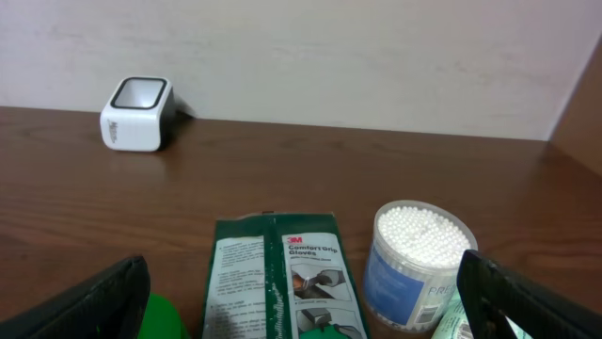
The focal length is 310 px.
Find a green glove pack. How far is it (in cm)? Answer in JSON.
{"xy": [280, 295], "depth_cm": 25.9}
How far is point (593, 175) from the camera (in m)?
0.535
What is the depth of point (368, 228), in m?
0.368
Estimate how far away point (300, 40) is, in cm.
54.4
